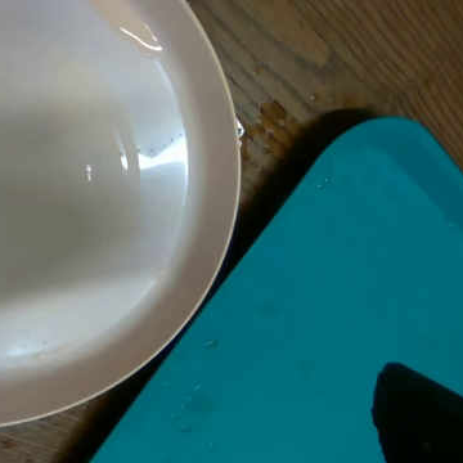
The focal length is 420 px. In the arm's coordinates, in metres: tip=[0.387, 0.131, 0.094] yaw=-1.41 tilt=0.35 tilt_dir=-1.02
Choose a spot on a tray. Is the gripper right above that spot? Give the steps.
Tray: at (377, 296)
Where the gripper would land: (99, 239)
Error right in the picture ≈ 0.165 m
Error up in the picture ≈ -0.054 m
Picture right, in the arm's axes = (cos(yaw), sin(yaw)) = (cos(-1.41), sin(-1.41)) = (0.160, -0.987)
Picture up, in the arm's axes = (-sin(yaw), cos(yaw)) = (0.987, 0.160)
Move = error right × picture right + error up × picture up = 0.165 × (0.160, -0.987) + (-0.054) × (0.987, 0.160) = (-0.027, -0.171) m
Goal = tip + move = (0.387, 0.131) + (-0.027, -0.171) = (0.360, -0.040) m
Length of the move = √((-0.027)² + (-0.171)²) = 0.173 m
Lined up (within 0.02 m)? 0.173 ≥ 0.02, so no
